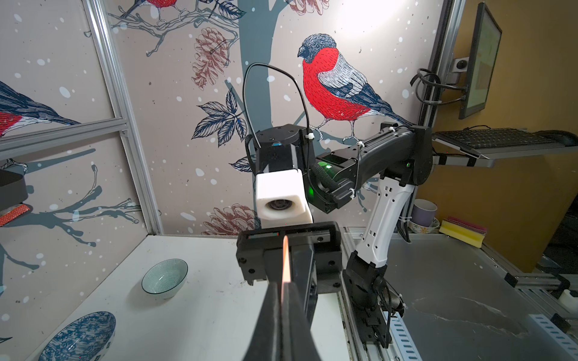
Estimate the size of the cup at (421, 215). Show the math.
True span ≈ 10.1 cm
Edge pixels: (419, 225), (427, 200)
Span in the image = sqrt((427 - 419)^2 + (225 - 200)^2) = 26 px
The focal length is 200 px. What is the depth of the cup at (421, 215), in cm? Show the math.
Distance from the camera = focal length * true span / span in the image = 200 * 10.1 / 26 = 77.7 cm
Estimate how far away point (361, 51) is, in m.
0.63
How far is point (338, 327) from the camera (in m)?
0.50
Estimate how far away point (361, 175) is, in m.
0.33
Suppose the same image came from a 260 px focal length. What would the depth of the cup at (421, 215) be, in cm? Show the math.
Distance from the camera = focal length * true span / span in the image = 260 * 10.1 / 26 = 101.0 cm
